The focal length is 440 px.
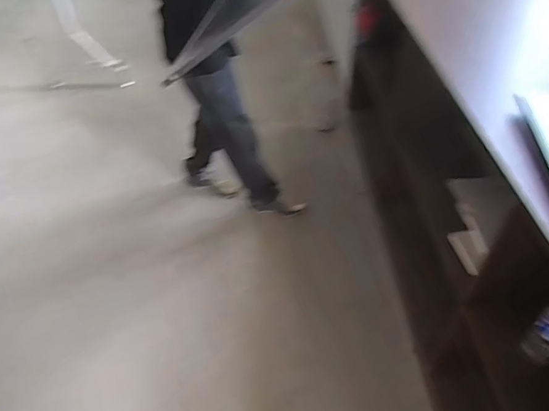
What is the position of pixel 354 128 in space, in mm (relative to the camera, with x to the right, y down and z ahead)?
(481, -459, 2594)

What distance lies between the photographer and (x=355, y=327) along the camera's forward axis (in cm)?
183.8

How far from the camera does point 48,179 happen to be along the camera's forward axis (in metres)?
2.35

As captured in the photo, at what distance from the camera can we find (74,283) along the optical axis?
1.86 metres

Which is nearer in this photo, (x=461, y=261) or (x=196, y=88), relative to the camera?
(x=461, y=261)

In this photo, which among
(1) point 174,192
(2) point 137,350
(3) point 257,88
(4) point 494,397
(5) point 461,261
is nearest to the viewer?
(4) point 494,397

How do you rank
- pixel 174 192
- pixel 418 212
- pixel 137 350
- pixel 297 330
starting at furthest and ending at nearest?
pixel 174 192, pixel 297 330, pixel 137 350, pixel 418 212

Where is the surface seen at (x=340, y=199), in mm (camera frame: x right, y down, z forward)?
(322, -29, 2113)

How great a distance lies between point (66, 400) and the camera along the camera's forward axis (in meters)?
1.50

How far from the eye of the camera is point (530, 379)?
3.157ft

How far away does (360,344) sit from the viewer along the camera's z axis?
1808 millimetres

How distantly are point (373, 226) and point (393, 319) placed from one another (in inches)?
16.79

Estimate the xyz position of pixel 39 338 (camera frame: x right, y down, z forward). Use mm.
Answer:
(-860, 489, 1662)

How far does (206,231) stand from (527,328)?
1.42 metres

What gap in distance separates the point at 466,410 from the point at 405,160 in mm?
841

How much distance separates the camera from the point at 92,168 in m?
2.45

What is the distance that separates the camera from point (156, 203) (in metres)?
2.20

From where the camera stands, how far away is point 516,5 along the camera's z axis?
5.923ft

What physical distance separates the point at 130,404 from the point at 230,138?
105.4 centimetres

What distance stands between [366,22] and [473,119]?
1.52 m

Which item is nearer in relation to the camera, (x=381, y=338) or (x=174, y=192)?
(x=381, y=338)

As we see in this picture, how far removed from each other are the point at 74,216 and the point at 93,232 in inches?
5.80
